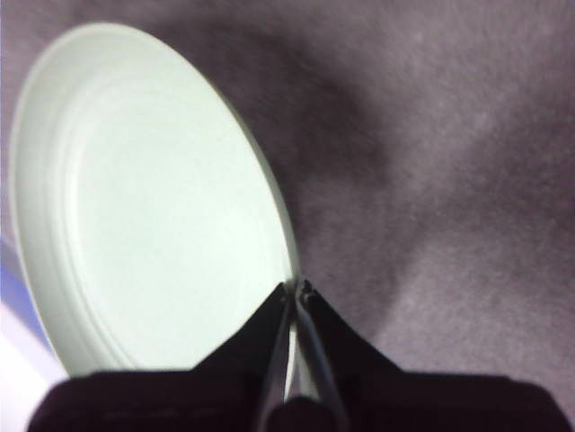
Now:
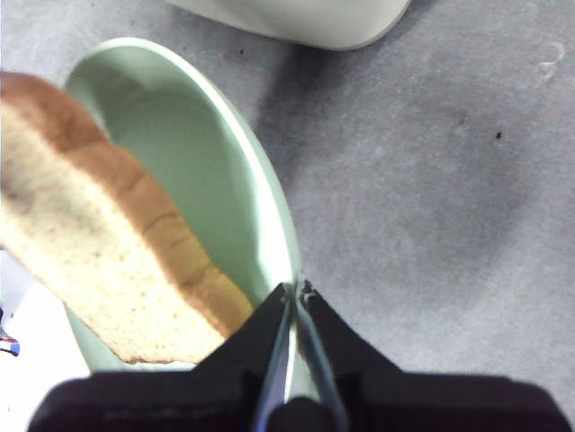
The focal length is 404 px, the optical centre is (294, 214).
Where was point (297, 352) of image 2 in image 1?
moved
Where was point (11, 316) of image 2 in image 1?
out of view
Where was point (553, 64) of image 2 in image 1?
out of view
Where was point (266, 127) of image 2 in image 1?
[259, 49]
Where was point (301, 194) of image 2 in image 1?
[318, 185]
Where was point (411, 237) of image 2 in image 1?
[521, 296]
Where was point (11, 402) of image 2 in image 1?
out of view
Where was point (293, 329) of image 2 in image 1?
moved
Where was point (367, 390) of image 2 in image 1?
on the gripper
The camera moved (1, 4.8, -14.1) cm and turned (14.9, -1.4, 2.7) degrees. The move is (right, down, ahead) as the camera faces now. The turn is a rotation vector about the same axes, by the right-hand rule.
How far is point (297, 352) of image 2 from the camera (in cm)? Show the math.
Match in image 1: it moved, so can't triangulate
Depth ≈ 11.7 cm
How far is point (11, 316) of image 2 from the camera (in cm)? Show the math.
Match in image 1: out of view, so can't triangulate
Depth ≈ 48.2 cm
